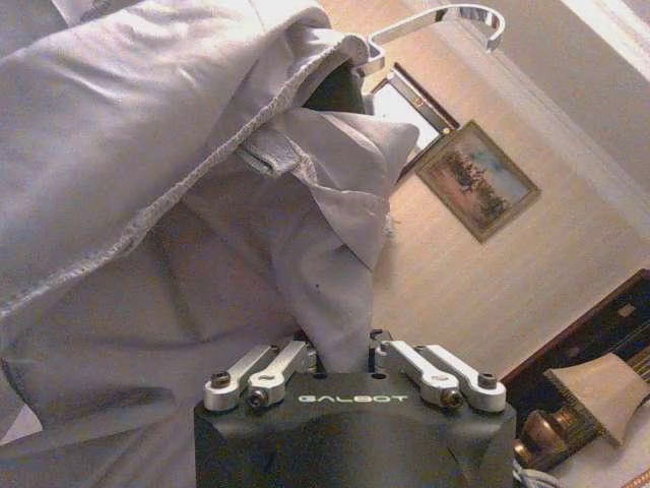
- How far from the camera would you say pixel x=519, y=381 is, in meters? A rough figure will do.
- 3.2m
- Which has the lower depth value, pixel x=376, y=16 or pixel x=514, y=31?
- pixel x=514, y=31
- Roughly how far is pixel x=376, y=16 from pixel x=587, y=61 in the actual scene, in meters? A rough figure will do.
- 1.7m
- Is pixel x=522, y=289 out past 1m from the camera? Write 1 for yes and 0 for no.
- 1
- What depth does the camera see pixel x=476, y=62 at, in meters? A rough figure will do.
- 3.3m
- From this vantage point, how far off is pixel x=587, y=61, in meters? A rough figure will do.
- 2.5m
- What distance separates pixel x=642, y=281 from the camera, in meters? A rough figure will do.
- 3.0m
